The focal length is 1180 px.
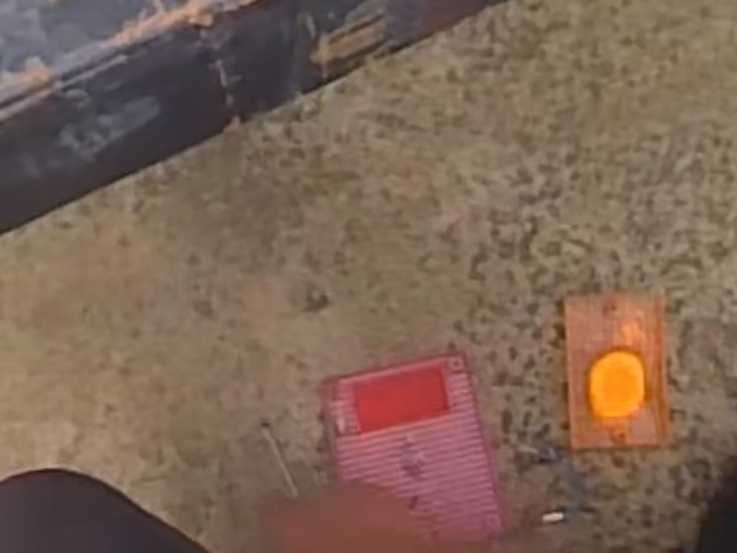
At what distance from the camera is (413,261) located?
93.9 cm

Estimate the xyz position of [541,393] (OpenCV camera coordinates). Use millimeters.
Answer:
(135, 91, 913)

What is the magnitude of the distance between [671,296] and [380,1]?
1.639ft

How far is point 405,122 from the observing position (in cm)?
96.4

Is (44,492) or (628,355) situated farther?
(628,355)

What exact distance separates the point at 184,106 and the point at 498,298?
1.535 ft

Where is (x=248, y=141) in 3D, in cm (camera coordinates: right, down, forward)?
(-9.7, -10.9, 96.7)

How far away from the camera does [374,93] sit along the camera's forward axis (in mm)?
971

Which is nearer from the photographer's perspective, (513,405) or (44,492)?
(44,492)

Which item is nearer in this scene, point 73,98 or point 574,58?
point 73,98

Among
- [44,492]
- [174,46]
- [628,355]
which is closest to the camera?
[174,46]

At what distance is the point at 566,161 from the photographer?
95.0 cm

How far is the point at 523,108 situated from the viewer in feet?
3.147

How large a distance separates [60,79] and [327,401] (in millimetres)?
514

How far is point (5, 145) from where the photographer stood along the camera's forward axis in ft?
1.540

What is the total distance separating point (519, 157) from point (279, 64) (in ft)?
1.532

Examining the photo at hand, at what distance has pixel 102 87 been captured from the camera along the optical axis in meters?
0.462

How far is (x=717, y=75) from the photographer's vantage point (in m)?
0.961

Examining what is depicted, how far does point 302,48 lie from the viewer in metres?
0.507

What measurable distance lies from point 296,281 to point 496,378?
17.6 centimetres

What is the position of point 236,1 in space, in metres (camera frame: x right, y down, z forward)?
(-0.050, -0.103, 0.449)

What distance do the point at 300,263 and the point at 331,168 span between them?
0.082 meters

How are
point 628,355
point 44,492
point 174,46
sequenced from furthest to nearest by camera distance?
point 628,355 → point 44,492 → point 174,46
